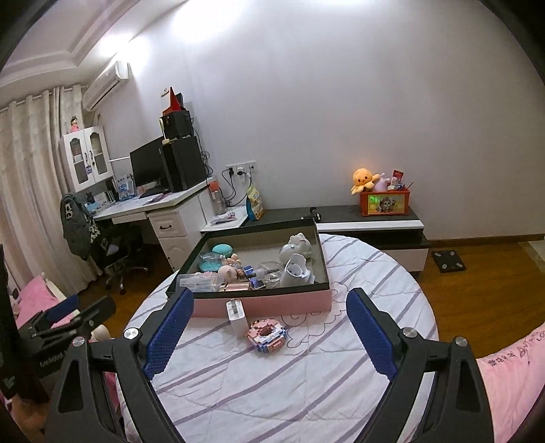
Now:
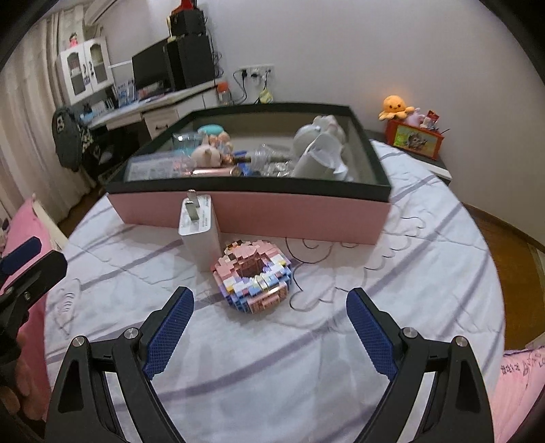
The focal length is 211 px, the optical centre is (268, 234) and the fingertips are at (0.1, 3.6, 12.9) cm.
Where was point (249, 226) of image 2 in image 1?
[261, 312]
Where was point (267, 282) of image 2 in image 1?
[274, 336]
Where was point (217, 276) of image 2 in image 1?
[250, 337]
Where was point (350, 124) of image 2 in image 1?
[315, 232]
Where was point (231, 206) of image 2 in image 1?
[251, 303]
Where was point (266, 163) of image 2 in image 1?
[265, 274]
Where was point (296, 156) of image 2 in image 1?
[282, 267]
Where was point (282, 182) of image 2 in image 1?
[275, 290]
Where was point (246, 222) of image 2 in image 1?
[259, 311]
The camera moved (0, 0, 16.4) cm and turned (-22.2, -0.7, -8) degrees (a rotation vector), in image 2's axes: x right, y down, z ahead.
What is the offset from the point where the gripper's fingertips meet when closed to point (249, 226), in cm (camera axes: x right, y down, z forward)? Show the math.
In image 1: (261, 312)
Lens distortion: too large to triangulate
Depth ≈ 17.3 cm
Right of the camera = (x - centre x) × depth / focal length = (249 - 268) × 17.3 / 211 = -1.6 cm
Down from the camera = (y - centre y) × depth / focal length = (226 - 234) × 17.3 / 211 = -0.7 cm
From the fingertips = (right, down, depth) - fingertips = (-1.6, -0.7, 17.3) - (0.1, 3.6, 12.9) = (-1.7, -4.3, 4.4) cm
Would closing now pinch that exact spot? no
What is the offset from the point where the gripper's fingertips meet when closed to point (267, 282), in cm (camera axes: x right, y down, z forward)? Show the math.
In image 1: (274, 336)
Lens distortion: too large to triangulate
Depth ≈ 12.8 cm
Right of the camera = (x - centre x) × depth / focal length = (267 - 268) × 12.8 / 211 = -0.1 cm
Down from the camera = (y - centre y) × depth / focal length = (282 - 234) × 12.8 / 211 = 2.9 cm
From the fingertips = (right, down, depth) - fingertips = (-0.1, 2.9, 12.8) - (0.1, 3.6, 12.9) = (-0.2, -0.7, -0.1) cm
Would closing now pinch that exact spot? yes
